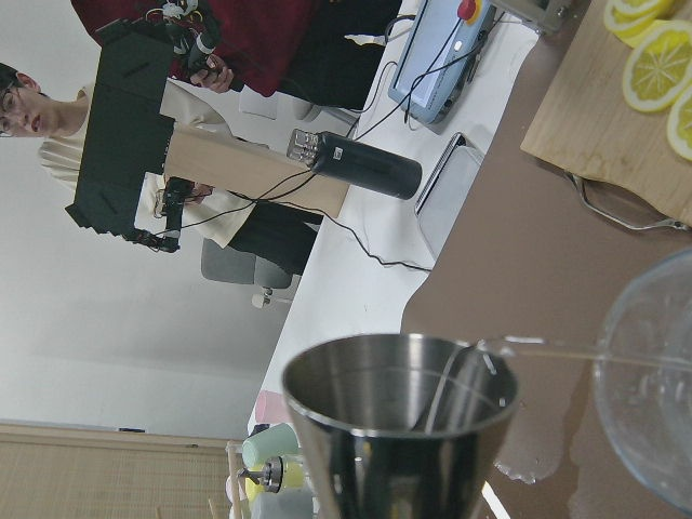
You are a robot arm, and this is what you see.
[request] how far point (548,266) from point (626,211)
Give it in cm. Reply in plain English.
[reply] Measured point to point, point (548,266) and point (626,211) are 7.8 cm apart.
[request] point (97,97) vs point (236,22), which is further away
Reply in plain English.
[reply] Of point (97,97) and point (236,22), the camera is farther from point (236,22).
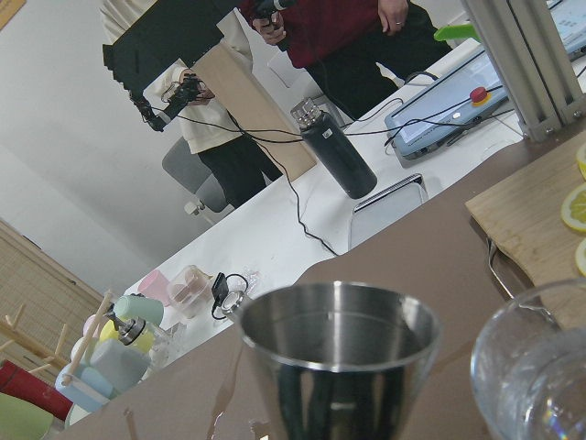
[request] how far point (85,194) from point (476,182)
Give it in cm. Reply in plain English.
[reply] Measured point to point, point (85,194) and point (476,182) are 248.9 cm apart.
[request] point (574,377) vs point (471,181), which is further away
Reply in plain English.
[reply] Of point (574,377) and point (471,181), the camera is farther from point (471,181).
